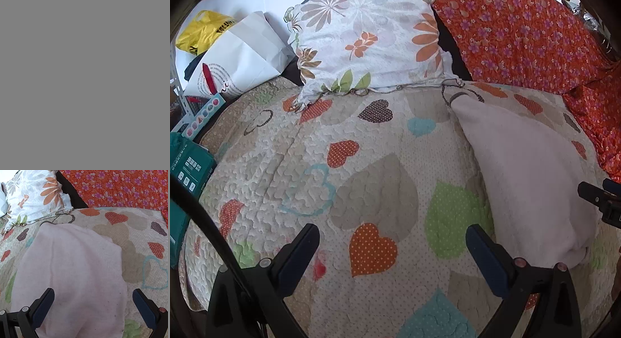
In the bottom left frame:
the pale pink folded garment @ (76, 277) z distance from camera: 0.150 m.
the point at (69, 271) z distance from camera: 0.158 m.
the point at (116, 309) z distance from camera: 0.114 m.
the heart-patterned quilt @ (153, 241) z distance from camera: 0.232 m.
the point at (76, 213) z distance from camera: 0.373 m.
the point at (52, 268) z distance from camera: 0.164 m.
